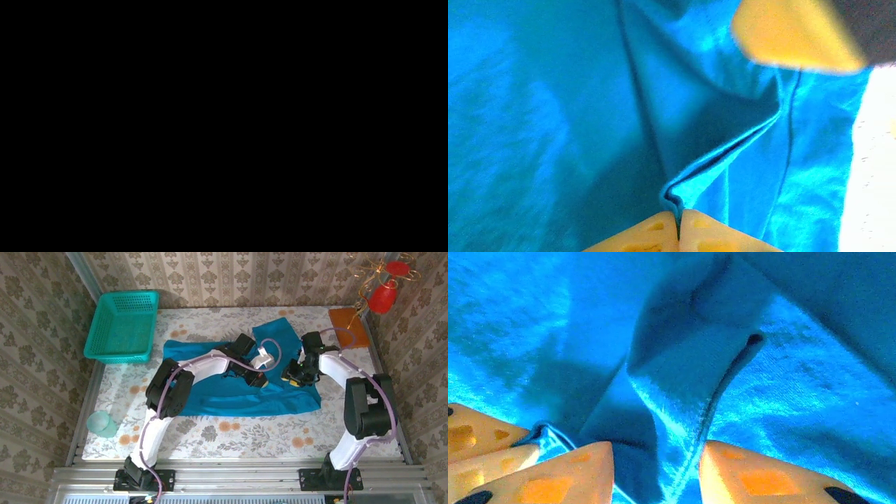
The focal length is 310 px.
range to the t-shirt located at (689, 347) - 0.103 m
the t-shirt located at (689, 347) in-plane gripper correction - 0.011 m to the right, then 0.026 m up
